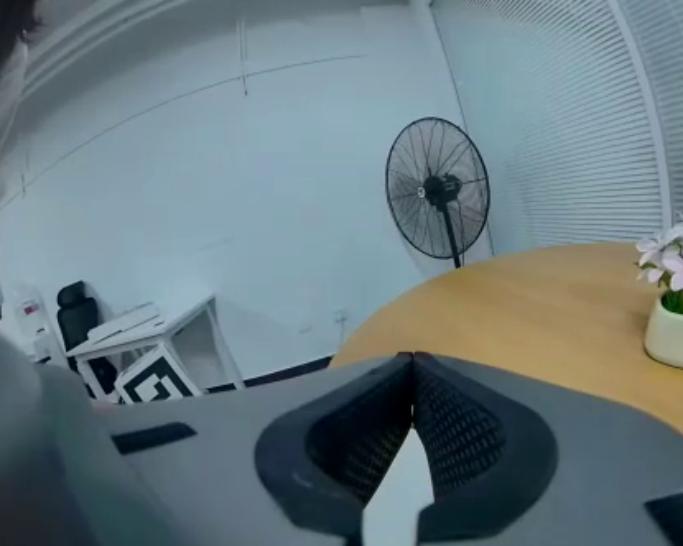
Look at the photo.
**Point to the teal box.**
no teal box visible

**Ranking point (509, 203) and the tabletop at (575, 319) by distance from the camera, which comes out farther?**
point (509, 203)

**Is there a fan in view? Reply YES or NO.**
YES

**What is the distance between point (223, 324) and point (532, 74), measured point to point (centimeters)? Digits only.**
239.8

